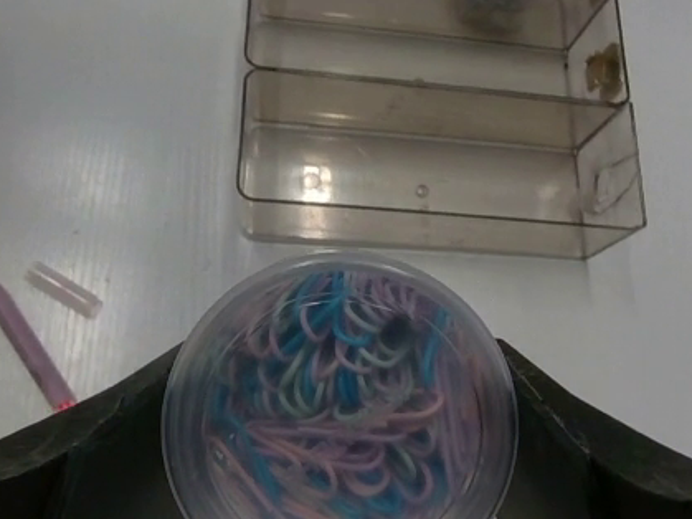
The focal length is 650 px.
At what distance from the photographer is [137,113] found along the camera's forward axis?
406mm

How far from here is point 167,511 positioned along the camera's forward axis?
0.11 metres

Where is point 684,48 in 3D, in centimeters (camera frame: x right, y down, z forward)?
(25.5, -15.8, 47.8)

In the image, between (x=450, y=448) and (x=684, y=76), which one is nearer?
(x=450, y=448)

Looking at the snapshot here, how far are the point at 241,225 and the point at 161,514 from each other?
292mm

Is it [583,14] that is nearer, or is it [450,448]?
[450,448]

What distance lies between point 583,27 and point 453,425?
39.9 centimetres

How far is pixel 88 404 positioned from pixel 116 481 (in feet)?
0.05

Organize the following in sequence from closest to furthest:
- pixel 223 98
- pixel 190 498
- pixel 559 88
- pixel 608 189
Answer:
pixel 190 498 < pixel 608 189 < pixel 223 98 < pixel 559 88

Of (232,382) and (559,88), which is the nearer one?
(232,382)

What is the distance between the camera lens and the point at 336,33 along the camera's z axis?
44.1 centimetres

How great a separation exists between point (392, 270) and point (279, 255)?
0.937 feet

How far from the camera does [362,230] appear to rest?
39.8cm

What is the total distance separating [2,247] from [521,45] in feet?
1.17

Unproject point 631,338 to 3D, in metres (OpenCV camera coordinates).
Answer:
(0.181, 0.050, 0.403)

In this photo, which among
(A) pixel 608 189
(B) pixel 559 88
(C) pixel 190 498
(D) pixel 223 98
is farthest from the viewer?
(B) pixel 559 88

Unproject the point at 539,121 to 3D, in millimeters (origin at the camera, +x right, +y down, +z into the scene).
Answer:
(122, -87, 406)

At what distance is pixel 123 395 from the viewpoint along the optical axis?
0.347ft

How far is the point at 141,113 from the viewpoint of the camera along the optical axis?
40.6 centimetres

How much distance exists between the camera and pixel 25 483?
7.0 cm

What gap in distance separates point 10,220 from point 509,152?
30.9 cm

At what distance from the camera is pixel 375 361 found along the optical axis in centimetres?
11.0

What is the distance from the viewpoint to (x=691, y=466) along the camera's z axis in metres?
0.08
